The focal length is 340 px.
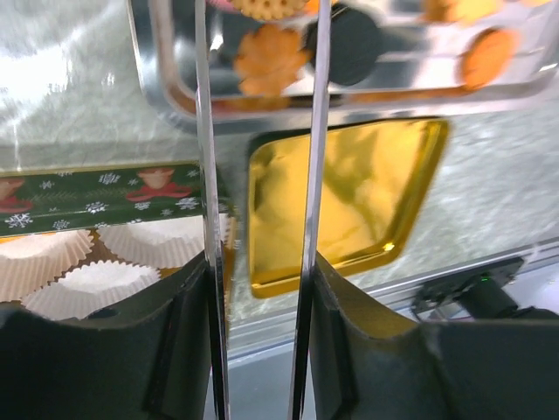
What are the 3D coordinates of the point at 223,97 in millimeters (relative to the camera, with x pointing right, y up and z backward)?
(-34, 70, -210)

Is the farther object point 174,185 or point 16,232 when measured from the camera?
point 174,185

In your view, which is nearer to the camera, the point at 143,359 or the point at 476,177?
the point at 143,359

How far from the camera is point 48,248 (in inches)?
8.54

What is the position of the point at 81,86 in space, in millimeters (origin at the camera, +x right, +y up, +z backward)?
(-105, 67, -180)

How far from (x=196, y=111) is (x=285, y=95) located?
60 millimetres

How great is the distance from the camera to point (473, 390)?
2.9cm

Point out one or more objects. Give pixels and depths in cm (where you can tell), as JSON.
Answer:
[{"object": "orange cookie", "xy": [266, 7]}, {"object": "flower cookie", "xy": [269, 61], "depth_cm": 19.4}]

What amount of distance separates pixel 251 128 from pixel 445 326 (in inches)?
7.89

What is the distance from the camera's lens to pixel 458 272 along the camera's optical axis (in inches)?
19.44

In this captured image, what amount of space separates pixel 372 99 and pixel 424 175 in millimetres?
111

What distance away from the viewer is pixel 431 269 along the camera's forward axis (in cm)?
46.5

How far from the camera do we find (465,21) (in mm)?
220

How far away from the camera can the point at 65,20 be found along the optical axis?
0.161 m

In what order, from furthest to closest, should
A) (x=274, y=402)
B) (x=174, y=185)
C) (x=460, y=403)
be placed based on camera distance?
(x=274, y=402) → (x=174, y=185) → (x=460, y=403)

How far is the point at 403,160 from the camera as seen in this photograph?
303 mm

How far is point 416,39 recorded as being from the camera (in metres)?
0.231

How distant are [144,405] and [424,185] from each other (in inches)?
12.28
